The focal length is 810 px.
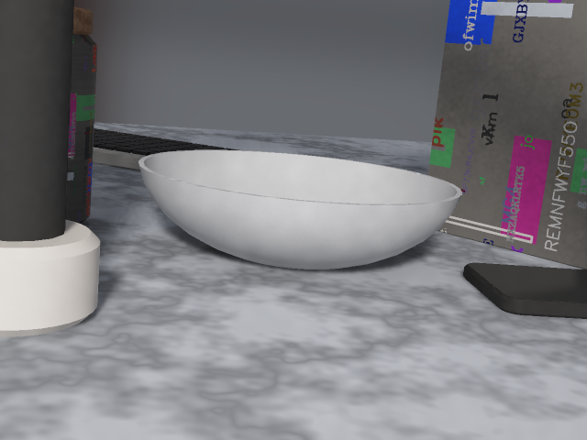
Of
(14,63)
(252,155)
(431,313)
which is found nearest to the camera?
(14,63)

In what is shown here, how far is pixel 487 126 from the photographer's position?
1.818 ft

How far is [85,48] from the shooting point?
46.4cm

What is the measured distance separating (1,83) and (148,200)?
306mm

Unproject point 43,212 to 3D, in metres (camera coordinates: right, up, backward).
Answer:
(-0.098, 0.003, -0.316)

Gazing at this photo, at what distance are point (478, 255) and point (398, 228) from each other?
0.438 feet

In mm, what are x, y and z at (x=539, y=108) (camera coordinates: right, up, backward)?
(160, 72, -526)

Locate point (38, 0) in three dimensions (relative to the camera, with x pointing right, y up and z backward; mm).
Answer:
(-93, 81, -296)

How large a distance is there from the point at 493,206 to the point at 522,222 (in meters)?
0.02

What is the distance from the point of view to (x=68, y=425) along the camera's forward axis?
24.3 cm

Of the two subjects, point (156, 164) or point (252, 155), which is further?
point (252, 155)

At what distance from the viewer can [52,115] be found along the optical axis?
310 mm

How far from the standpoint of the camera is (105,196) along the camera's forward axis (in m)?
0.60

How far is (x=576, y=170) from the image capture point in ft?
1.68

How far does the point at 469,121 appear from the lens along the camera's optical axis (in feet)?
1.85

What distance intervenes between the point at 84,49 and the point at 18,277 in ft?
0.66

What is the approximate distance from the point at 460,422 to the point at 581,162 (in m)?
0.29

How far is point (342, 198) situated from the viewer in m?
0.55

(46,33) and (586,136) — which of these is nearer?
(46,33)

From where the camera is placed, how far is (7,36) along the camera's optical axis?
0.969 feet

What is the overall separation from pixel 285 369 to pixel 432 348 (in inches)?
2.84

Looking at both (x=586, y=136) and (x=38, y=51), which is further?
(x=586, y=136)

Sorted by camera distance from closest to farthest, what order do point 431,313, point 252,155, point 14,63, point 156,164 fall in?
1. point 14,63
2. point 431,313
3. point 156,164
4. point 252,155
